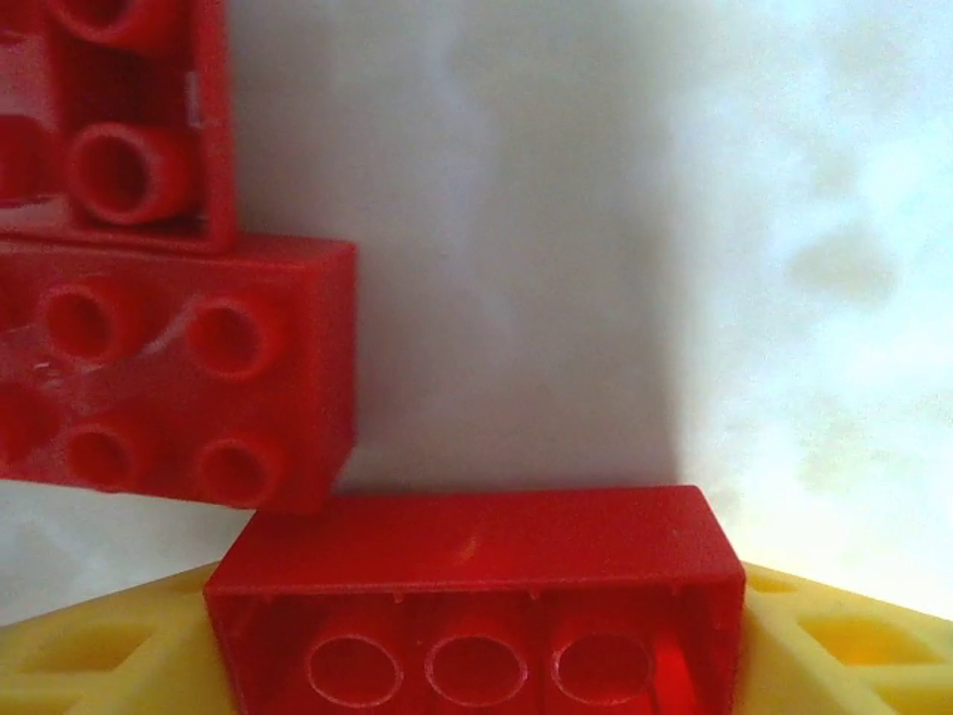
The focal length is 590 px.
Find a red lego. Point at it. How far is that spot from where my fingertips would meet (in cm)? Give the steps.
Where the fingertips would meet: at (480, 585), depth ~ 9.3 cm
Red lego: at (544, 602), depth ~ 7.6 cm
Forward = object depth - fingertip depth = 7.6 - 9.3 = -1.7 cm
Right of the fingertips ~ 0.8 cm
Down from the fingertips ~ -0.4 cm
Total distance = sqrt(forward**2 + right**2 + down**2) = sqrt((-1.7)**2 + 0.8**2 + (-0.4)**2) = 1.9 cm
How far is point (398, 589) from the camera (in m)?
0.071
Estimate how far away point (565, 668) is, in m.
0.075
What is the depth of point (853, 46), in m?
0.068
